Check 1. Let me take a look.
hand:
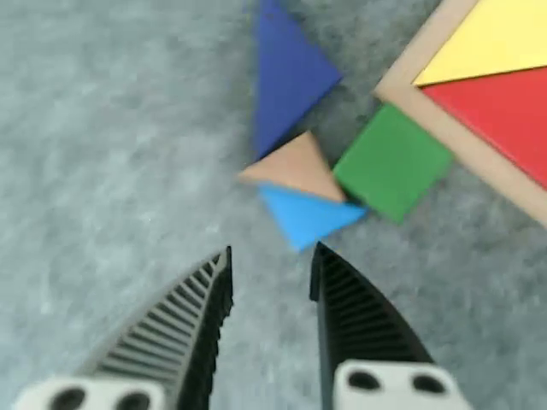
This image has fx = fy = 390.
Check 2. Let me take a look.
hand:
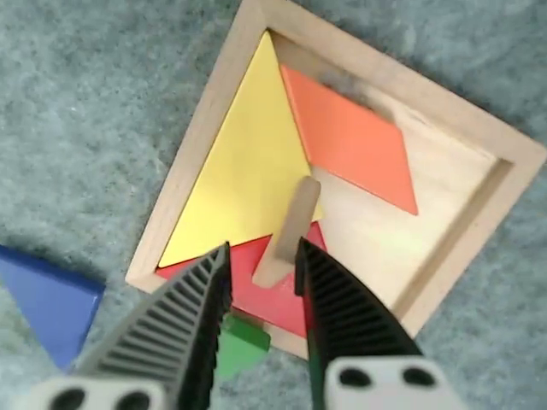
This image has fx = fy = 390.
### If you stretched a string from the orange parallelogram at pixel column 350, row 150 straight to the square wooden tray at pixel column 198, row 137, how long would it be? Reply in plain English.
Somewhere around 50 millimetres.

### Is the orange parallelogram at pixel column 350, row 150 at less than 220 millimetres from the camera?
Yes.

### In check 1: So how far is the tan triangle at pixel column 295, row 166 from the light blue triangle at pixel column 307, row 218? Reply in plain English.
Around 23 millimetres.

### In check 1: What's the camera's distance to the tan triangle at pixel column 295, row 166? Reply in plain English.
Its depth is about 158 millimetres.

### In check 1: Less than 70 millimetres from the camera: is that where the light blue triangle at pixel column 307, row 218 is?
No.

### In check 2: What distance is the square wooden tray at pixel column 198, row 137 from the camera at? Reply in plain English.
Depth: 127 millimetres.

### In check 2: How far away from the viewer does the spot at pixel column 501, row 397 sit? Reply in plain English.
About 177 millimetres.

